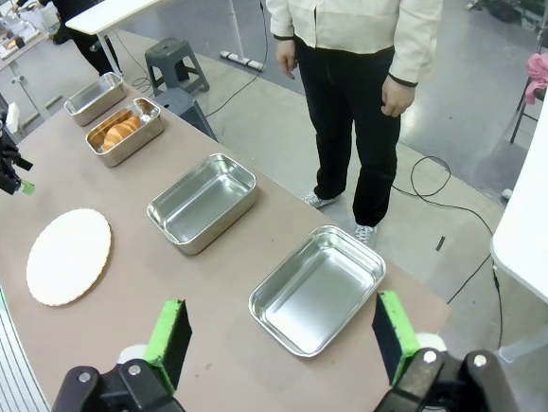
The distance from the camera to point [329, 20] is 0.73 metres.
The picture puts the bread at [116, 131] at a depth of 0.77 metres.
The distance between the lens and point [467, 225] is 1.49 metres.
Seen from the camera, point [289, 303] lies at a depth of 0.51 metres.
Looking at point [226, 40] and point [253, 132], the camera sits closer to point [253, 132].
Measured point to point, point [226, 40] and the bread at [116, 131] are 2.56 metres apart.
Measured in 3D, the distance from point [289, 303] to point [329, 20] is 0.65 metres.
